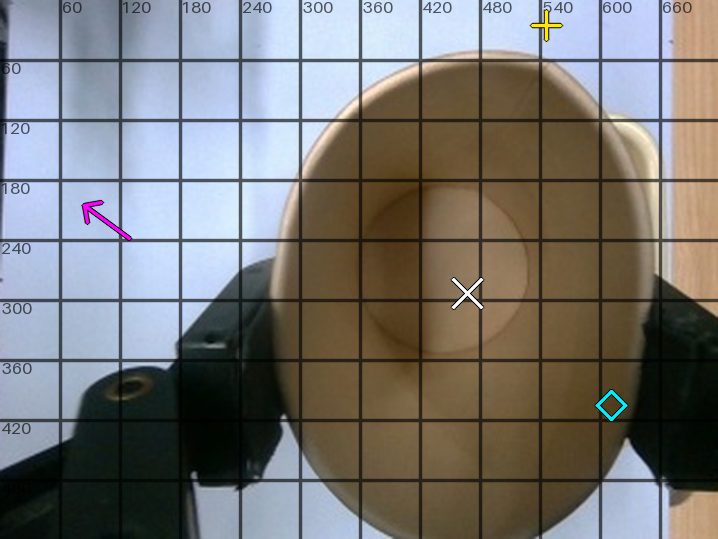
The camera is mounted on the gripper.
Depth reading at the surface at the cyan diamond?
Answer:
3.0 inches
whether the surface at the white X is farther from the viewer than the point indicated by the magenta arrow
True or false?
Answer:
false
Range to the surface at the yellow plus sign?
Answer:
14.4 inches
